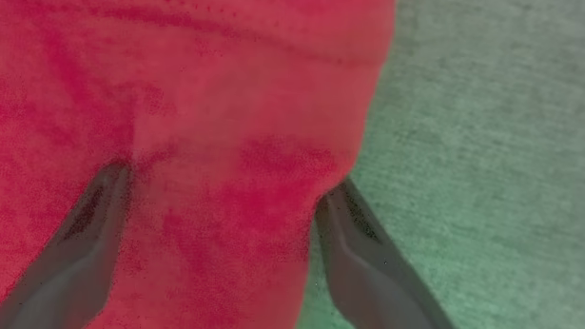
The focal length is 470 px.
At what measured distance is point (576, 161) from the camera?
104 mm

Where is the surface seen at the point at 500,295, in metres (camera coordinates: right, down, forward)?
(0.041, 0.025, 0.106)

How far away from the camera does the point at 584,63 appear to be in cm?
10.1

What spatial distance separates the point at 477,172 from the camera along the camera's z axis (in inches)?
4.07

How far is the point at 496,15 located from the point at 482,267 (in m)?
0.05

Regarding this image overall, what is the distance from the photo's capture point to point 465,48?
0.324ft

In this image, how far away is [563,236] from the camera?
4.17 inches

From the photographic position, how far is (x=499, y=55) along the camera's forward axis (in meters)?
0.10

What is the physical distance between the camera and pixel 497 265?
0.11 metres

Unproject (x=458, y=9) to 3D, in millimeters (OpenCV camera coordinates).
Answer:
(33, -31, 97)

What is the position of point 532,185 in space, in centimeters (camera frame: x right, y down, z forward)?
(4.7, 0.4, 10.4)

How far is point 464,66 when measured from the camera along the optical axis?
3.92 inches

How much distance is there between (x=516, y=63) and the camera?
10.0 centimetres
